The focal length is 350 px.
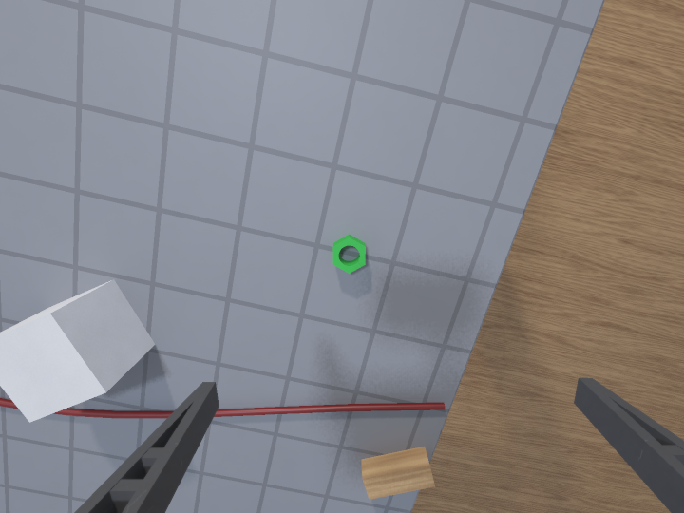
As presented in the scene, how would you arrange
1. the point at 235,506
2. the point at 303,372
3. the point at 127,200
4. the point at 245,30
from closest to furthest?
the point at 245,30 < the point at 127,200 < the point at 303,372 < the point at 235,506

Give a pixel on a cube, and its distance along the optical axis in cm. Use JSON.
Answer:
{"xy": [71, 351], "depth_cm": 18.2}

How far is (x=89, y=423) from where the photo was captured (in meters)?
0.255

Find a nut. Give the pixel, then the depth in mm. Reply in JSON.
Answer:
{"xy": [354, 262], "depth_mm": 213}

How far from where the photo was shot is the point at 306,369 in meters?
0.241

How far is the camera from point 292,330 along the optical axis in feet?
0.765

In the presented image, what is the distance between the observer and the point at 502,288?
974 millimetres

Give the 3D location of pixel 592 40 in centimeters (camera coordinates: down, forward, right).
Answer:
(-49.7, 80.5, 57.6)

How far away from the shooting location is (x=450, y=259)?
21.9cm

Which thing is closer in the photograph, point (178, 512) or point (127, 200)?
point (127, 200)

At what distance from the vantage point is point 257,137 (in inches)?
7.86

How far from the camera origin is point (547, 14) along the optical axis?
182 mm

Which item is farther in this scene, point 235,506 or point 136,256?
point 235,506

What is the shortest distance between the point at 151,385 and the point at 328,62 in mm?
239

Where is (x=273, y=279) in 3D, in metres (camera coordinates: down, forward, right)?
(0.015, 0.223, -0.044)

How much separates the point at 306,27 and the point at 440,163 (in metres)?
0.103

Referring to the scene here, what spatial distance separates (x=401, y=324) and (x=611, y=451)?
53.10 inches

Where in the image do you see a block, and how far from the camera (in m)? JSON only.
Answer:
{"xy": [397, 473], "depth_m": 0.245}

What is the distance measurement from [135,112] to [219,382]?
178 millimetres

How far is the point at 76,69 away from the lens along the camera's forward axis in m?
0.191
